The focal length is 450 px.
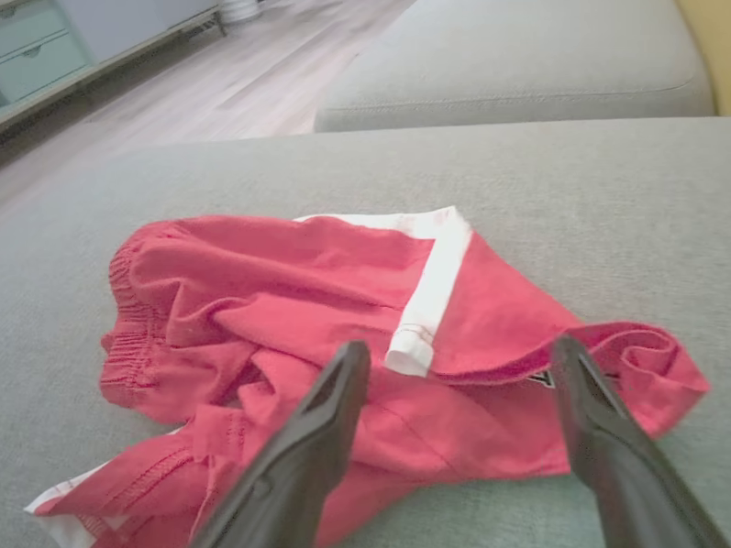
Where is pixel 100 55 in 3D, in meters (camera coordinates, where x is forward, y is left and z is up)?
(2.412, 1.208, 1.007)

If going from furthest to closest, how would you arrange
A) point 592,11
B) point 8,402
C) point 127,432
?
1. point 592,11
2. point 8,402
3. point 127,432

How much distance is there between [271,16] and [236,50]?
772 millimetres

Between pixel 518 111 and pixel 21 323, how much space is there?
0.545 meters

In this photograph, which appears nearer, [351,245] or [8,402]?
[351,245]

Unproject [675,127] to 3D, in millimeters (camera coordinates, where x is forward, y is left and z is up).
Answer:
(343, -254, 124)

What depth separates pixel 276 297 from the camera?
22.6 centimetres

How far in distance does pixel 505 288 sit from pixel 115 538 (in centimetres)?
19.7

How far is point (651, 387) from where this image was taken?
14.5 centimetres

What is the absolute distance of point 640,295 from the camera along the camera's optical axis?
215 mm

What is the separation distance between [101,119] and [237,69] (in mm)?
645

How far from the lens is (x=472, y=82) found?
612 millimetres

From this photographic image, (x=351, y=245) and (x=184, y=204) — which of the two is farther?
(x=184, y=204)

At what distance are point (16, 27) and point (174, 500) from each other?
2.570 meters

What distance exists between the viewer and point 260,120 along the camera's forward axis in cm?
178.5

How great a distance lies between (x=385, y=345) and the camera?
19.6cm

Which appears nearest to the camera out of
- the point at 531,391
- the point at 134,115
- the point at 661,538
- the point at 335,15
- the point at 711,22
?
the point at 661,538

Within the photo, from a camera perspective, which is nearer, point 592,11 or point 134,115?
point 592,11

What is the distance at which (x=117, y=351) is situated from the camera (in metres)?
0.233

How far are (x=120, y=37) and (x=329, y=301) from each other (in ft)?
9.160

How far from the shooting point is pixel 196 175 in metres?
0.497

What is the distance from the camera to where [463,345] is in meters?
0.189

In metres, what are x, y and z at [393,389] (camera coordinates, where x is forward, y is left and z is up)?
(0.183, -0.011, -0.048)
